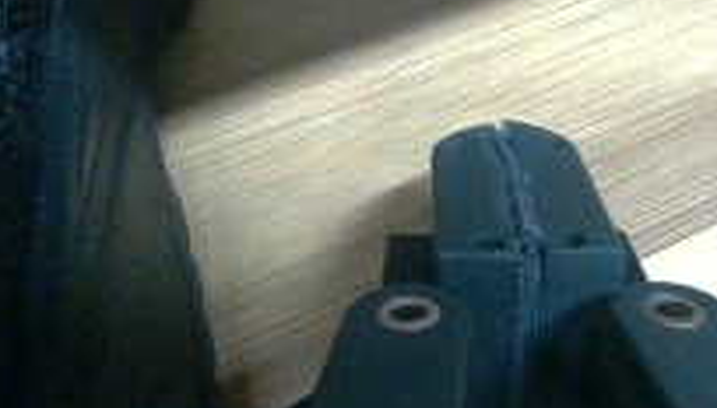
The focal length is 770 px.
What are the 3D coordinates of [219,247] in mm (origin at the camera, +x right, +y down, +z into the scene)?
(-21, 7, 120)

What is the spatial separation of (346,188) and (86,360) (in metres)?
0.055

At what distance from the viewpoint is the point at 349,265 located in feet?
0.381

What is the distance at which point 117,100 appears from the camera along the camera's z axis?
10.4cm

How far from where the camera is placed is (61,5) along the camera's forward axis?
0.092m

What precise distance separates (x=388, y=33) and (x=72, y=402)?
87mm

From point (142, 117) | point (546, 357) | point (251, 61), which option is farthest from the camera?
point (251, 61)

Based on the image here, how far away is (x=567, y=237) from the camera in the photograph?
0.072m

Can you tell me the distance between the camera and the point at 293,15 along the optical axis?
143mm

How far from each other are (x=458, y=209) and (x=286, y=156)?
58mm

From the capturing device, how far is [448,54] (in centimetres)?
13.4

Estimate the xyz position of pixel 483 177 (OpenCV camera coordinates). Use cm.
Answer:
(1.3, -0.3, 8.1)

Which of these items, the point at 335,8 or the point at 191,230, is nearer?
the point at 191,230

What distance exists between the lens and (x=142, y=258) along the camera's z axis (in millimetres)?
95

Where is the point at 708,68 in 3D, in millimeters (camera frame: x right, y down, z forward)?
(60, -23, 126)

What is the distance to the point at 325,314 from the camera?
0.112 metres

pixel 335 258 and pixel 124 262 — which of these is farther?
pixel 335 258

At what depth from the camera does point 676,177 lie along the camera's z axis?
116 millimetres

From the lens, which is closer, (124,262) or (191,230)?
(124,262)

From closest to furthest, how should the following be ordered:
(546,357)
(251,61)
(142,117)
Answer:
(546,357)
(142,117)
(251,61)

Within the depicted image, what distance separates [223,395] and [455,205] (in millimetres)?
51

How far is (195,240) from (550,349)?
2.53 inches
